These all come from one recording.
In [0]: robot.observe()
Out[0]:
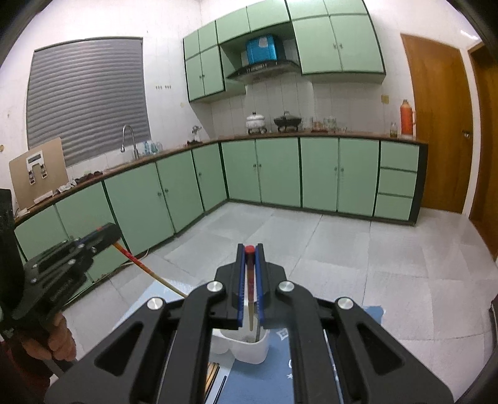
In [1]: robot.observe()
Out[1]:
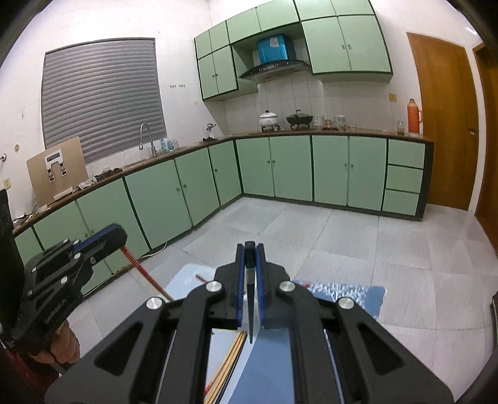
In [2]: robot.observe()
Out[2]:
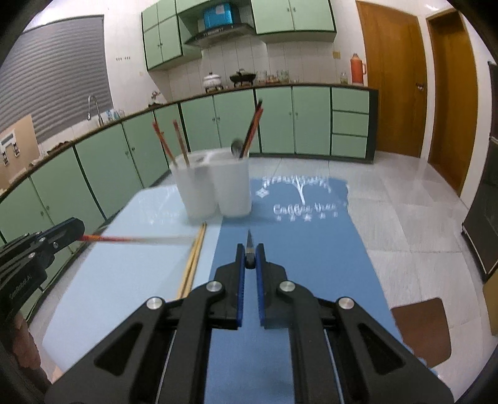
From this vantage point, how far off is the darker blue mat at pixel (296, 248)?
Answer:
around 1.0ft
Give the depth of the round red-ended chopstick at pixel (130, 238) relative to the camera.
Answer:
around 1.2ft
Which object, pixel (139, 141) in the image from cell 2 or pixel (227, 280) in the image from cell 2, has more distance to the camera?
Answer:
pixel (139, 141) in the image from cell 2
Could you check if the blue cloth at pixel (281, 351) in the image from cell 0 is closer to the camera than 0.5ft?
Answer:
no
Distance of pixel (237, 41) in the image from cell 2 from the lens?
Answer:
around 5.7ft
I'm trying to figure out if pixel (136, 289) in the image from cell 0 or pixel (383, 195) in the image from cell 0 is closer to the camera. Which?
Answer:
pixel (136, 289) in the image from cell 0
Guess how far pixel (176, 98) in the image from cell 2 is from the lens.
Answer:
around 8.0ft
